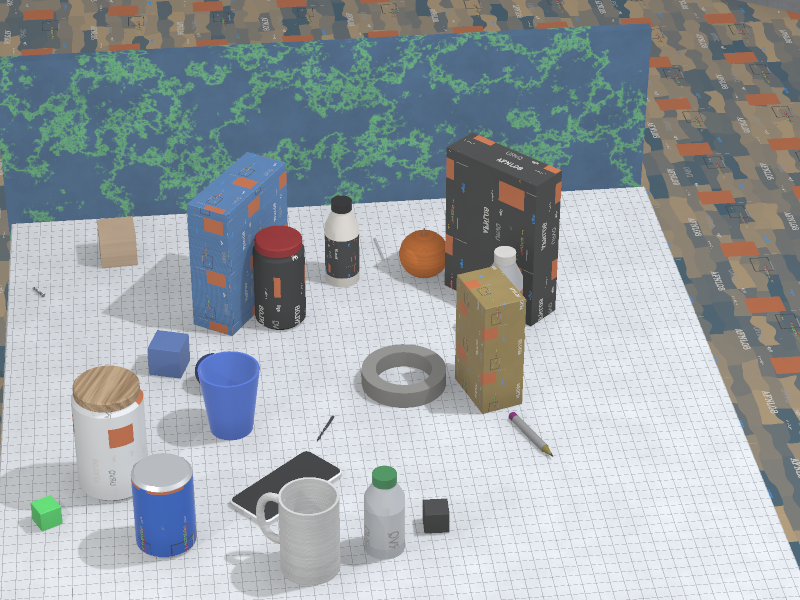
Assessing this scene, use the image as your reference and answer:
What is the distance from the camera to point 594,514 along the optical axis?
280.9 cm

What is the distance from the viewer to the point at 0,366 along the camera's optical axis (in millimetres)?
4140

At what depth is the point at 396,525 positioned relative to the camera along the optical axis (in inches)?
106.77

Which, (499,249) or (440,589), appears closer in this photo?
(440,589)

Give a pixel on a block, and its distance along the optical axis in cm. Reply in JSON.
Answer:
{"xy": [46, 513], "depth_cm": 276.7}

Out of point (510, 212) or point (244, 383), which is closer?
point (244, 383)

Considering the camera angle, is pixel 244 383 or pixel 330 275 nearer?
pixel 244 383

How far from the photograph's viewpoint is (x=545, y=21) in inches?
209.19

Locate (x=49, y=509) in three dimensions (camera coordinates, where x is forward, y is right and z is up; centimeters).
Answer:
(277.0, -43.1, -25.8)

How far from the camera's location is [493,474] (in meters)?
2.875

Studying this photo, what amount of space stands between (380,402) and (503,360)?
0.180 meters

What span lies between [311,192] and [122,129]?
0.311 metres

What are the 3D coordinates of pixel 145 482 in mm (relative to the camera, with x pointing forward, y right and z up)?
(2683, -303, -218)

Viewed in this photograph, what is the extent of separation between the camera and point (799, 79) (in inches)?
199.83

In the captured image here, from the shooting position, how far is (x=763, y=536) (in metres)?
2.774

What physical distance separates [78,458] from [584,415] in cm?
66.9

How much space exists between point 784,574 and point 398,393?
57.5 cm

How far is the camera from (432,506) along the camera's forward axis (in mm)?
2772
